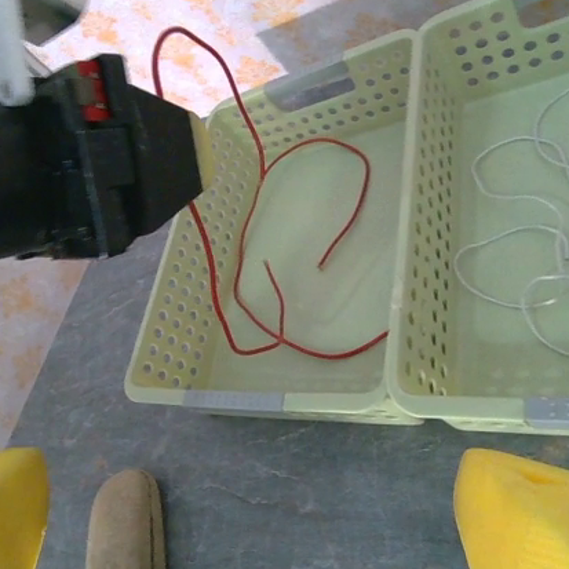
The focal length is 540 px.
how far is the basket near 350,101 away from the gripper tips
42.8 centimetres

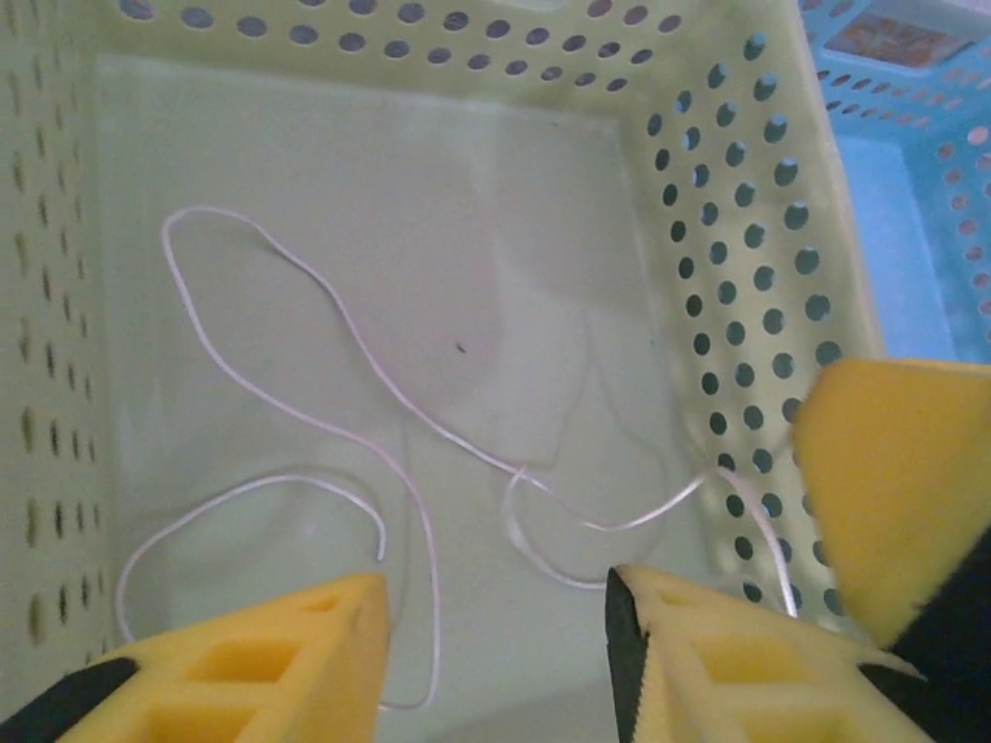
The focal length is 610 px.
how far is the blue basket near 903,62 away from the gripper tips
31.2 centimetres

